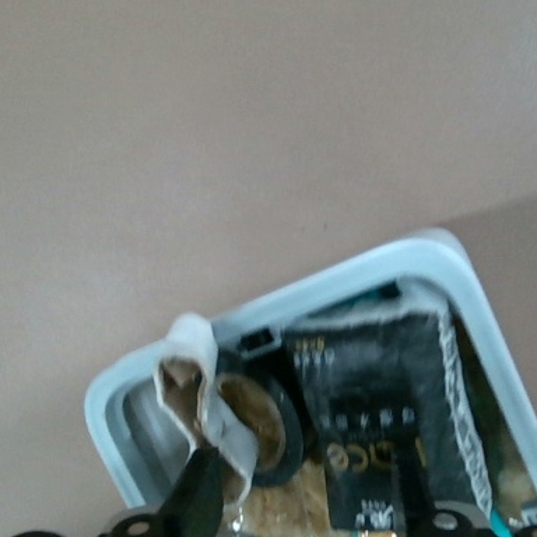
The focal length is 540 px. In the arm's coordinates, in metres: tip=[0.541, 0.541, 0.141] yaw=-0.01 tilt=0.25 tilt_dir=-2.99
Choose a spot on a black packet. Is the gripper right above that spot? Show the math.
Black packet: pixel (374, 393)
Where the gripper would land: (322, 443)
Offset right in the picture: about 0.023 m
Offset up in the picture: about 0.029 m
Picture right, in the arm's axes = (cos(yaw), sin(yaw)) = (cos(-0.01), sin(-0.01)) = (1.000, -0.010)
Picture up, in the arm's axes = (-sin(yaw), cos(yaw)) = (0.010, 1.000)
Move = offset right * picture right + offset up * picture up = 0.023 * (1.000, -0.010) + 0.029 * (0.010, 1.000) = (0.023, 0.029) m
New position = tip + move = (0.541, 0.541) + (0.023, 0.029) = (0.564, 0.570) m
Length of the move = sqrt(0.023^2 + 0.029^2) = 0.037 m
Lined up (within 0.02 m)? 0.037 >= 0.02, so no
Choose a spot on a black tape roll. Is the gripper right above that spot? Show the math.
Black tape roll: pixel (285, 444)
Where the gripper would land: (322, 443)
Offset right in the picture: about -0.010 m
Offset up in the picture: about 0.003 m
Picture right, in the arm's axes = (cos(yaw), sin(yaw)) = (cos(-0.01), sin(-0.01)) = (1.000, -0.010)
Picture up, in the arm's axes = (-sin(yaw), cos(yaw)) = (0.010, 1.000)
Move = offset right * picture right + offset up * picture up = -0.010 * (1.000, -0.010) + 0.003 * (0.010, 1.000) = (-0.010, 0.003) m
New position = tip + move = (0.541, 0.541) + (-0.010, 0.003) = (0.531, 0.544) m
Length of the move = sqrt((-0.010)^2 + 0.003^2) = 0.010 m
Lined up (within 0.02 m)? 0.010 < 0.02, so yes
